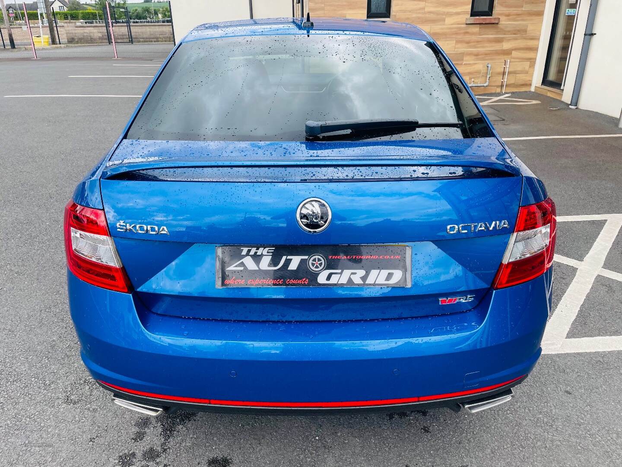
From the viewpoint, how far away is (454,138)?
1988mm

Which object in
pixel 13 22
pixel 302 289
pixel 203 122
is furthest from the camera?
pixel 13 22

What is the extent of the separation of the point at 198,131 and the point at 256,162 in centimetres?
52

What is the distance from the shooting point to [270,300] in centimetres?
165

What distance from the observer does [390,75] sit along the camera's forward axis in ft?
7.70

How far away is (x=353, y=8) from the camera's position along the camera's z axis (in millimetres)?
10672

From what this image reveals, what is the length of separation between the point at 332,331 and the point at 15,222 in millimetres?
4148

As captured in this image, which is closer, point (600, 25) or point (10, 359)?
point (10, 359)

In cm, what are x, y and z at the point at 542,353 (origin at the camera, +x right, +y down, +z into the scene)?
(130, 68, 273)

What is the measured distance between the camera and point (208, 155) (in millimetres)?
1763

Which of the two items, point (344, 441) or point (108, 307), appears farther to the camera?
point (344, 441)

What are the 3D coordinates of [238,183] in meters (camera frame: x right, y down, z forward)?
(-0.24, -0.16, 1.59)

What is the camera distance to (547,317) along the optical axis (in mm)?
1814

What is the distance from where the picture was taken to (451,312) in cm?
170

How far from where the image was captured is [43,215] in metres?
4.77

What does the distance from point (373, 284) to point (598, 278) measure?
108 inches

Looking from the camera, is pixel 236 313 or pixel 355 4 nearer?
pixel 236 313

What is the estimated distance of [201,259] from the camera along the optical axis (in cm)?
162

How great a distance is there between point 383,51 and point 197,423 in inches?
79.8

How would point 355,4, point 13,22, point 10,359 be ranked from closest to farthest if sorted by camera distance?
1. point 10,359
2. point 355,4
3. point 13,22

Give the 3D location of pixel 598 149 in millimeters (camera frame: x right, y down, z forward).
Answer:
(4137, -1207, 6984)

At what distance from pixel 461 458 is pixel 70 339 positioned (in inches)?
89.0

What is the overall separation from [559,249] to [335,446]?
2843 mm
